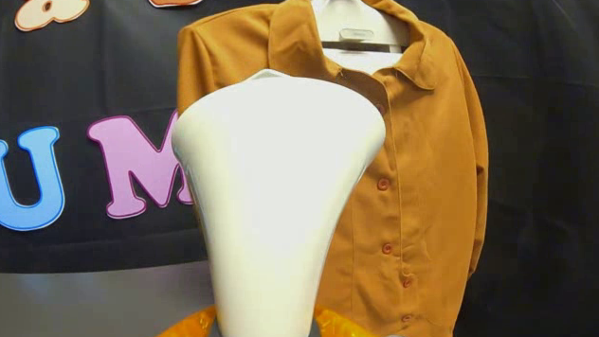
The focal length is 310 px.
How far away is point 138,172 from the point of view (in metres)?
0.77

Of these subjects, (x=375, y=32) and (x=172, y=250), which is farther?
(x=172, y=250)

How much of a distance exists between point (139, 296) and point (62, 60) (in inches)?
28.87

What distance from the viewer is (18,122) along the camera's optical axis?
1.876 feet

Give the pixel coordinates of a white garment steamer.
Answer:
[274,198]

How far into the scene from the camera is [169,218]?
82.6cm

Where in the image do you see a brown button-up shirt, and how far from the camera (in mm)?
(421,179), 387 mm

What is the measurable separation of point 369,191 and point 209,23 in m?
0.29

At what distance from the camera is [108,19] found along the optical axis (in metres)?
0.65

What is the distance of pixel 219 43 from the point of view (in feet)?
1.00

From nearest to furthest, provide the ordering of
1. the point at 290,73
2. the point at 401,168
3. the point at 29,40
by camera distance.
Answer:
the point at 290,73 < the point at 401,168 < the point at 29,40

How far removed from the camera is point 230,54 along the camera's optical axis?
1.012ft

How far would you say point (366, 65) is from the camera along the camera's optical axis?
35.1 centimetres

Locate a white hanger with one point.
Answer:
[350,13]

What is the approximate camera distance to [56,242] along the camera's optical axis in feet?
2.19

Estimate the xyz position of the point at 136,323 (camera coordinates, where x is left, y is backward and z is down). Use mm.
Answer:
(201, -308, 228)

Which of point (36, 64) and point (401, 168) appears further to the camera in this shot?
point (36, 64)

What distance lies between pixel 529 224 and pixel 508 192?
0.12 metres

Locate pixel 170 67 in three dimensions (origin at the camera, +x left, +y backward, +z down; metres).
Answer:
(0.350, -0.761, -0.323)

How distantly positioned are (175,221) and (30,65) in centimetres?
68.5
